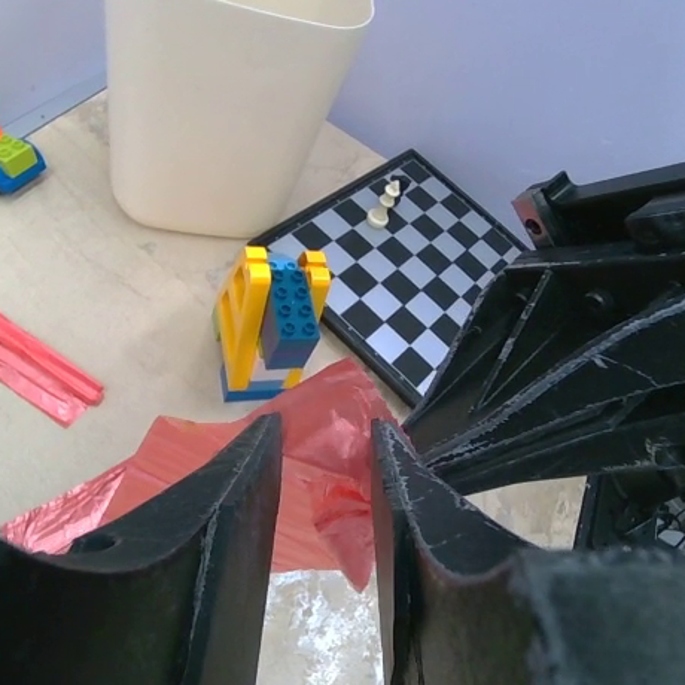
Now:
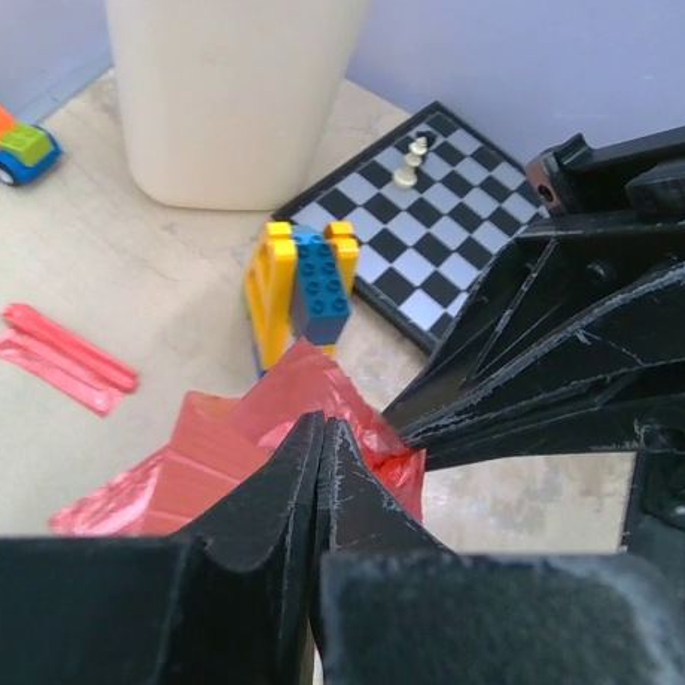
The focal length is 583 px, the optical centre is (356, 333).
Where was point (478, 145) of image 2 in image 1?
[449, 193]
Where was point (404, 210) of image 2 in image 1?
[375, 248]
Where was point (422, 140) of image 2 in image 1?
[396, 184]
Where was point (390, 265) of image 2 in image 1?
[359, 299]
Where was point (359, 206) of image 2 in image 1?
[333, 240]
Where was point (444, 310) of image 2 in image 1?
[409, 345]
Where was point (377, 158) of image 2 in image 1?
[353, 197]
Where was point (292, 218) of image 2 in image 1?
[268, 246]
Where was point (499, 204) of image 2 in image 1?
[466, 249]
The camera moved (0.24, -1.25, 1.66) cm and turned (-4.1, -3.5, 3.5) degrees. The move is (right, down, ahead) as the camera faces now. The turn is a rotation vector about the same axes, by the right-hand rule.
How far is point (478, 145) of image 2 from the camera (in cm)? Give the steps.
Same point in image 1: (449, 193)
Lens distortion: small
With the camera's turn undone = (449, 193) rotated by (4.1, 3.5, -3.5) degrees = (478, 139)
Parallax in y = 139 - 145 = -6 px, too small to triangulate
Depth: about 73.6 cm
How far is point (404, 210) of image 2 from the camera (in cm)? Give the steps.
Same point in image 1: (375, 248)
Lens distortion: small
With the camera's turn undone = (375, 248) rotated by (4.1, 3.5, -3.5) degrees = (405, 202)
Parallax in y = 202 - 210 = -8 px, too small to triangulate
Depth: about 64.4 cm
